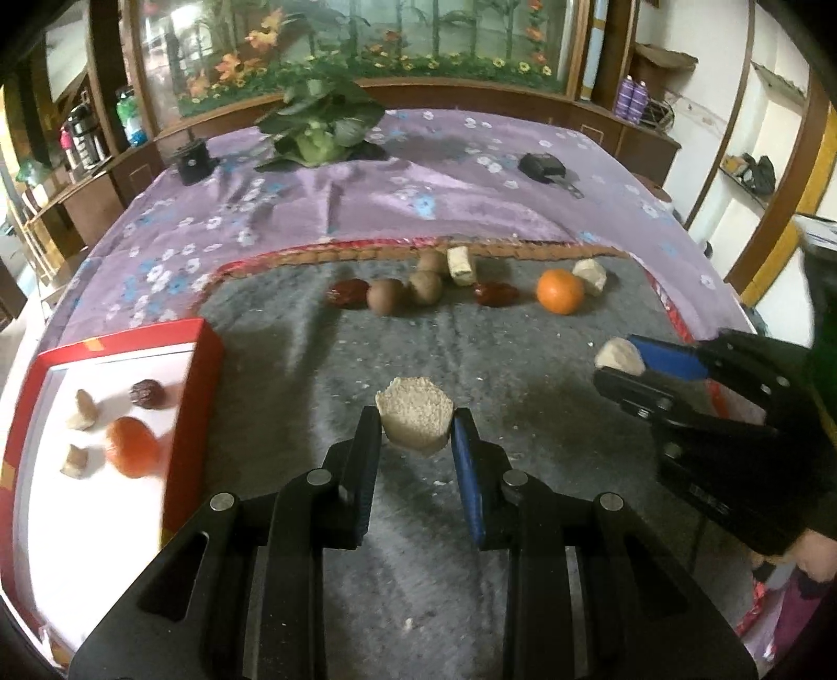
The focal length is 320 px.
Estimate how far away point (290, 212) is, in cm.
29.0
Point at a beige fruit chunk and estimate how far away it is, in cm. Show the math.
Position in the image: (414, 417)
Endpoints: (377, 408), (452, 420)
Apparent size = sqrt((452 - 377)**2 + (420 - 408)**2) = 76 px
Real size ~ 2.7 cm
Depth = focal length * real size / apparent size = 320 * 2.7 / 76 = 11.4 cm
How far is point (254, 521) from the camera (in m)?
0.06
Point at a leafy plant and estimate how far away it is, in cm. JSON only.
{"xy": [319, 126], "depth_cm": 30.4}
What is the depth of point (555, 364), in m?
0.19
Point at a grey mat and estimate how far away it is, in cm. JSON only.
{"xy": [292, 376], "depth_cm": 17.6}
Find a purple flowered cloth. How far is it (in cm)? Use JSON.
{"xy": [365, 197], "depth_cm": 30.0}
